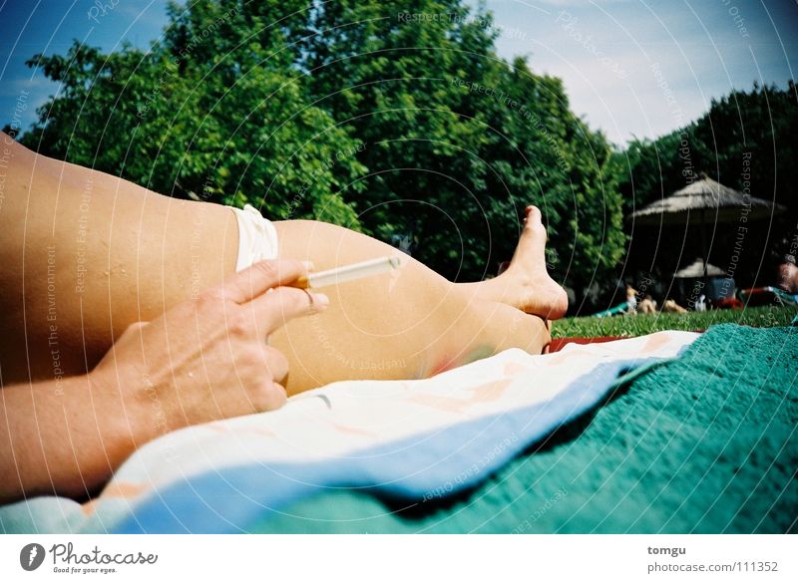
The distance between the camera and the cigarette @ (348, 272) comes out to 0.720 m.
